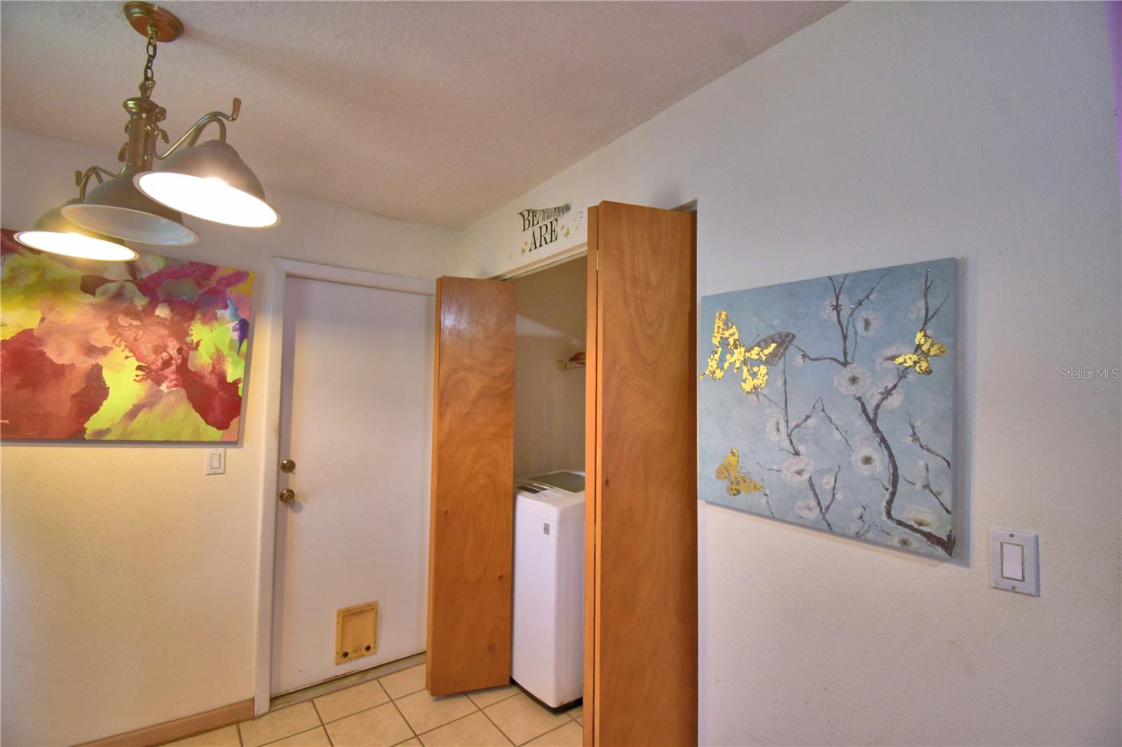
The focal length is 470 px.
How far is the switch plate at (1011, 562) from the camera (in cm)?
87.9
